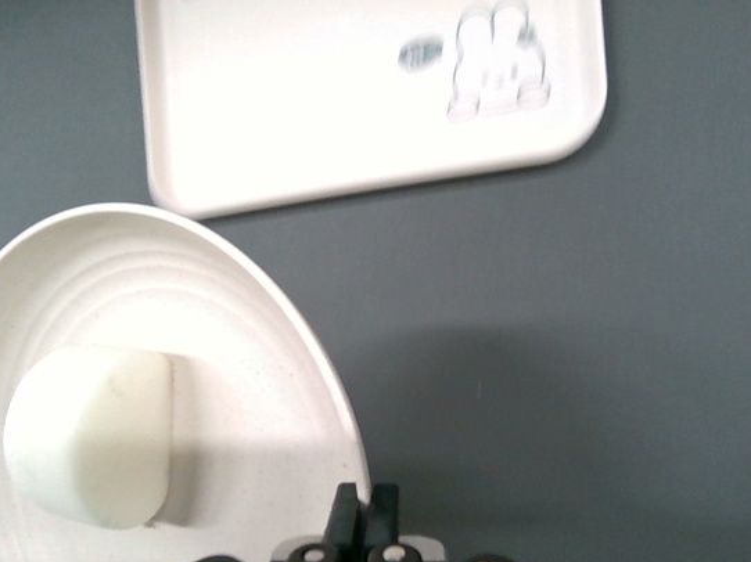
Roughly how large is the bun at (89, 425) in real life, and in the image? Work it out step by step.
True span ≈ 5.4 cm
Endpoints: (82, 523), (95, 345)
Apparent span = √((95 − 82)² + (523 − 345)²) = 178 px
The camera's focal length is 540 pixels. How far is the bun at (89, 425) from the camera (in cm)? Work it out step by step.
Distance from the camera = focal length × true span ÷ apparent span = 540 × 5.4 ÷ 178 = 16.4 cm
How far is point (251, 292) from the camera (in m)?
0.164
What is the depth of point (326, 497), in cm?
16.5
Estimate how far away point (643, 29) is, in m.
0.280
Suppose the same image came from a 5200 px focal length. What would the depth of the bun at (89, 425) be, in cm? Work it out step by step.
Distance from the camera = focal length × true span ÷ apparent span = 5200 × 5.4 ÷ 178 = 157.8 cm
